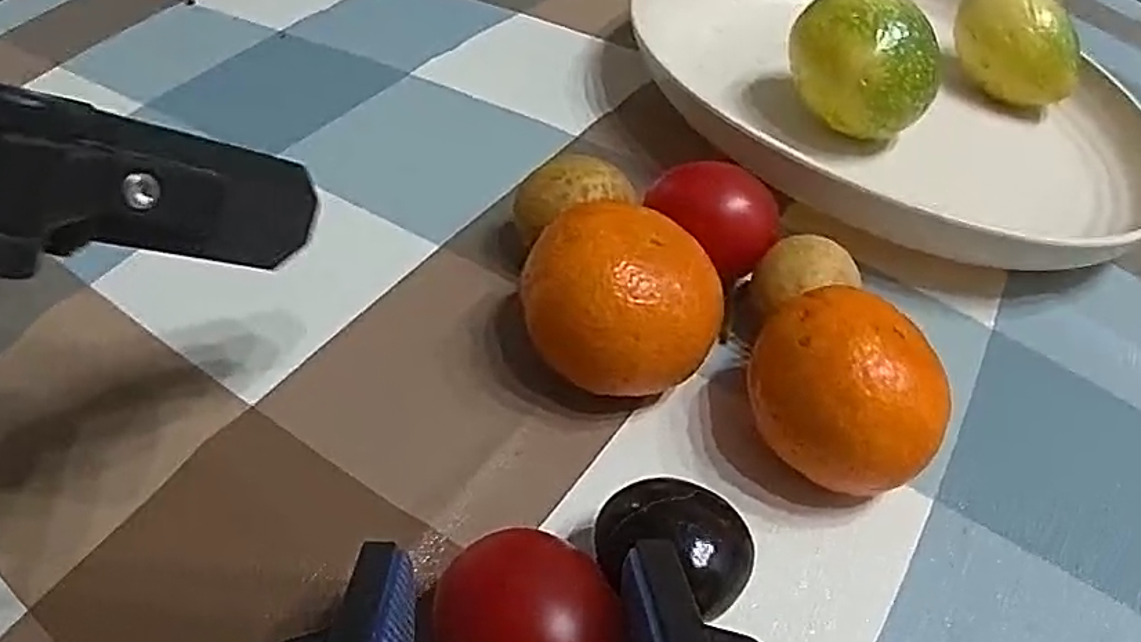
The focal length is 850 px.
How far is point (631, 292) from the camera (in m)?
0.16
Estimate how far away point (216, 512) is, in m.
0.16
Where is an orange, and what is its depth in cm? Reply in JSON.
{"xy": [622, 296], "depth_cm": 15.8}
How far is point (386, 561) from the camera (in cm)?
11.1
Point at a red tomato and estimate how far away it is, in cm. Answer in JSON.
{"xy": [529, 626], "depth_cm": 11.6}
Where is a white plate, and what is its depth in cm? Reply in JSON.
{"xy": [982, 182], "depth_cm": 23.9}
